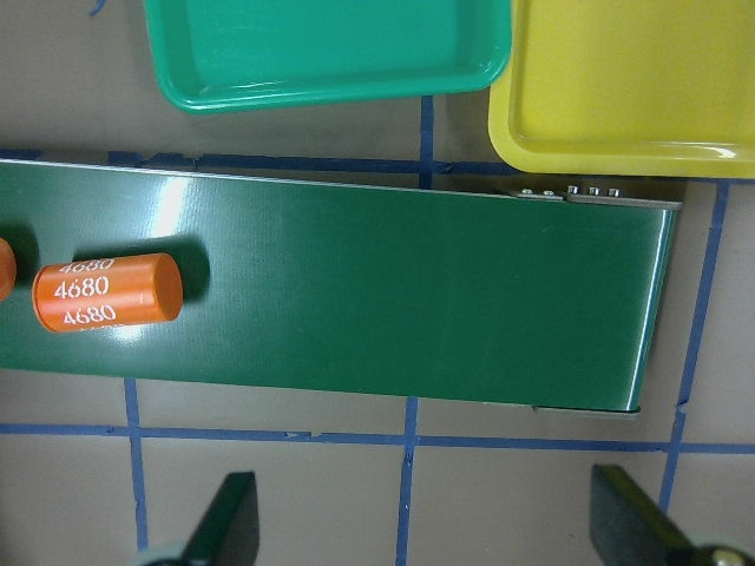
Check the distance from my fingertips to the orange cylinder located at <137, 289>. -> About 26.2 cm.
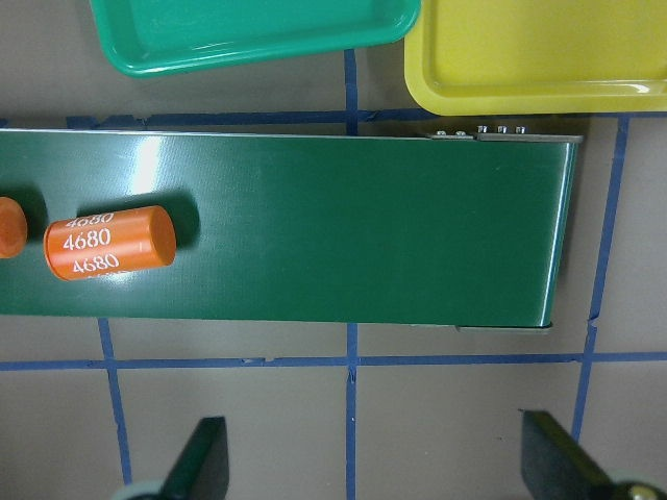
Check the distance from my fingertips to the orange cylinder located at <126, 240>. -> About 26.0 cm.
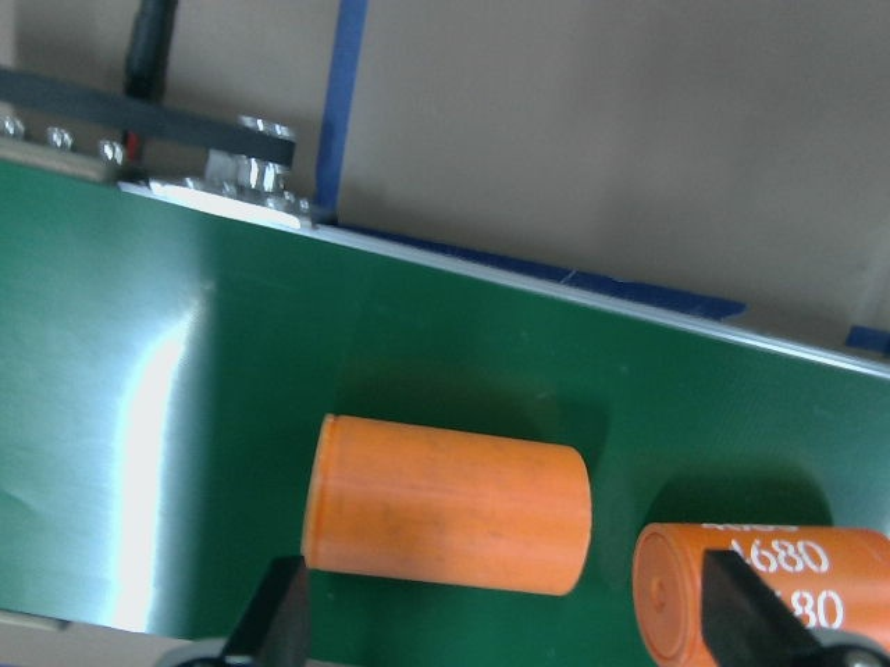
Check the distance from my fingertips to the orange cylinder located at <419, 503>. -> About 4.7 cm.
